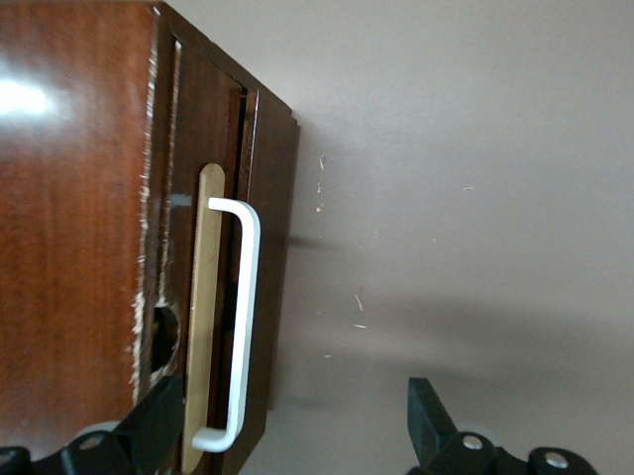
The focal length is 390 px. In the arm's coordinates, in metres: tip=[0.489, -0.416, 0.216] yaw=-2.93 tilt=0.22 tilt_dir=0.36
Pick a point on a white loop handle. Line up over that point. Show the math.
White loop handle: pixel (210, 439)
Going straight down, the gripper lands at: (357, 278)
Error right in the image: about -0.075 m
Error up in the image: about -0.074 m
Image right, in the arm's axes = (cos(yaw), sin(yaw)) = (cos(-2.93), sin(-2.93)) = (-0.978, -0.210)
Image up, in the arm's axes = (-sin(yaw), cos(yaw)) = (0.210, -0.978)
Move = error right * image right + error up * image up = -0.075 * (-0.978, -0.210) + (-0.074) * (0.210, -0.978) = (0.058, 0.088) m
New position = tip + move = (0.489, -0.416) + (0.058, 0.088) = (0.547, -0.328) m
Length of the move = sqrt(0.058^2 + 0.088^2) = 0.105 m
Already lined up (within 0.02 m)? 0.105 >= 0.02, so no
